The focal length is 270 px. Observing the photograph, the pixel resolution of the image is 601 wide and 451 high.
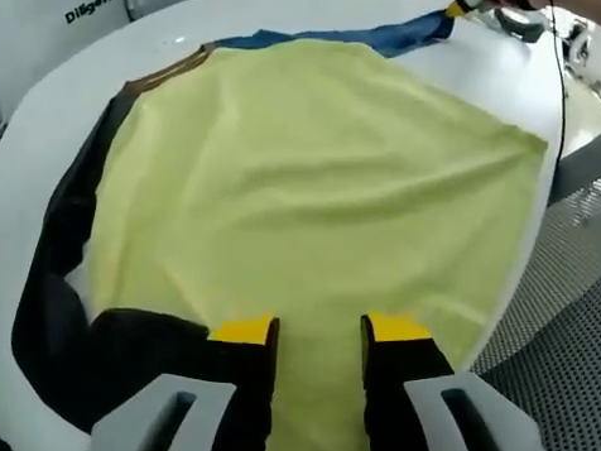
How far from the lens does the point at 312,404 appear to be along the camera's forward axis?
10.4cm

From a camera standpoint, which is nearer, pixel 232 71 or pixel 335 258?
pixel 335 258

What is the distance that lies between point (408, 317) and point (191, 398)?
0.345ft

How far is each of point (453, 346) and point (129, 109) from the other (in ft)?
1.16

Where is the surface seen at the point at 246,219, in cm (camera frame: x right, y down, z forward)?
(-3.2, -0.3, 15.7)

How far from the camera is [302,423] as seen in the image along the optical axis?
0.10 meters

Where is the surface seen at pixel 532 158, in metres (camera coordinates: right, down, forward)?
(0.215, -0.056, 0.173)

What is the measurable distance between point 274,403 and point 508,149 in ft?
0.84

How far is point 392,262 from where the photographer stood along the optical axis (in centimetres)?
13.9

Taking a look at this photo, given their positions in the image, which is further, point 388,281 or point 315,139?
point 315,139

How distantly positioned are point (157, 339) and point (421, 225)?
0.16 m

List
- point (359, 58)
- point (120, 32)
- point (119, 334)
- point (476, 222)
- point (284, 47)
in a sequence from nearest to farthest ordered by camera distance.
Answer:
point (119, 334)
point (476, 222)
point (359, 58)
point (284, 47)
point (120, 32)

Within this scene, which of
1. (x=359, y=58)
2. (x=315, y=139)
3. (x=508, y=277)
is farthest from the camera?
(x=359, y=58)

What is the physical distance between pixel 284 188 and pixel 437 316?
0.12 metres

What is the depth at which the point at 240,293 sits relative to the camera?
0.13 m

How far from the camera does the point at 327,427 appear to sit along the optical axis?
97mm

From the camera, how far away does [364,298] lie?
0.13m

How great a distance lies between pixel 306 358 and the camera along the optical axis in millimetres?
116

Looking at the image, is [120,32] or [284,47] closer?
[284,47]

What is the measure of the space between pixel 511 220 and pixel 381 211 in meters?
0.10

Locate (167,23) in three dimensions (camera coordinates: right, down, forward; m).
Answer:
(-0.352, -0.504, 0.477)

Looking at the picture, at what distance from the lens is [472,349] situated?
0.11 m

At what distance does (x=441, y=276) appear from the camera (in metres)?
0.13
